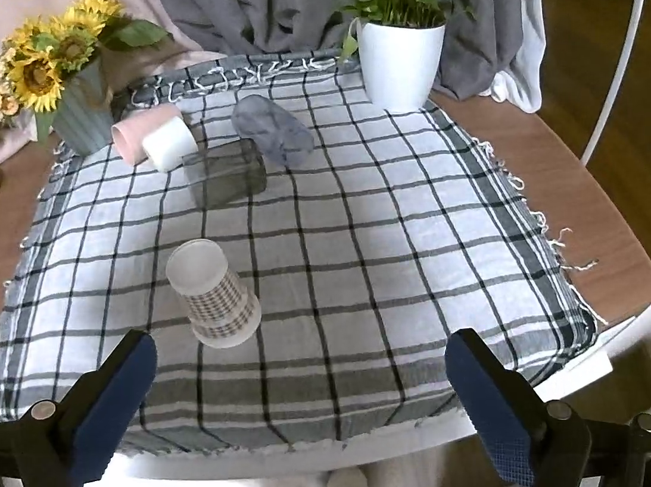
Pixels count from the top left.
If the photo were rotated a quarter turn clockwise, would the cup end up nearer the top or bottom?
Top
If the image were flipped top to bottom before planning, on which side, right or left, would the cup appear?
Left
